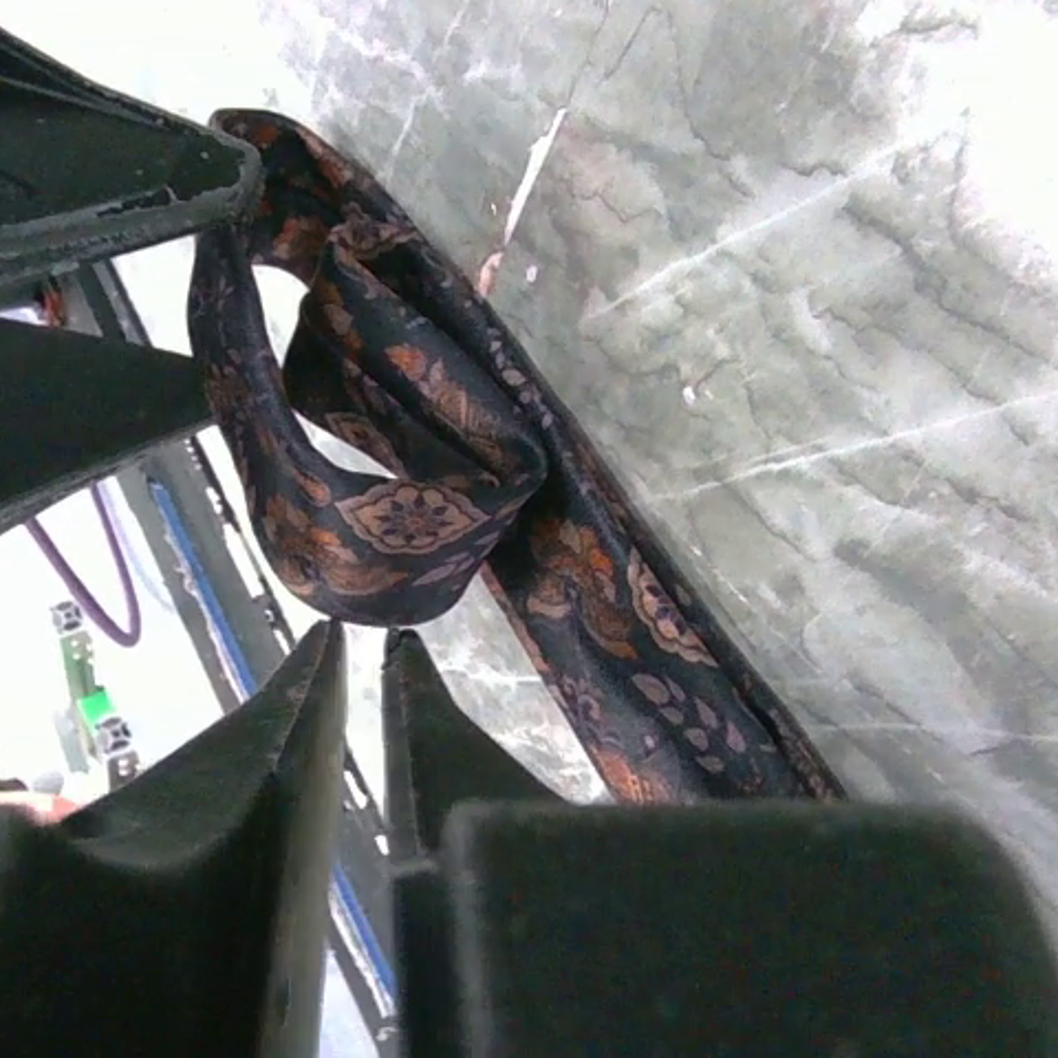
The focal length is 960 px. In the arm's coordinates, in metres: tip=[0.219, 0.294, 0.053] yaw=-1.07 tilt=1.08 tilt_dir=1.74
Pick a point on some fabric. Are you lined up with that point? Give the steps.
Fabric: pixel (501, 508)
Going straight down, the gripper lands at: (419, 623)
Offset right in the picture ≈ -0.001 m
Offset up in the picture ≈ 0.017 m
Picture right, in the arm's axes = (cos(yaw), sin(yaw)) = (cos(-1.07), sin(-1.07)) = (0.480, -0.877)
Picture up, in the arm's axes = (-sin(yaw), cos(yaw)) = (0.877, 0.480)
Move = offset right × picture right + offset up × picture up = -0.001 × (0.480, -0.877) + 0.017 × (0.877, 0.480) = (0.014, 0.009) m
Goal = tip + move = (0.219, 0.294) + (0.014, 0.009) = (0.233, 0.303) m
Length of the move = √(0.014² + 0.009²) = 0.017 m
Lined up (within 0.02 m)? 0.017 < 0.02, so yes
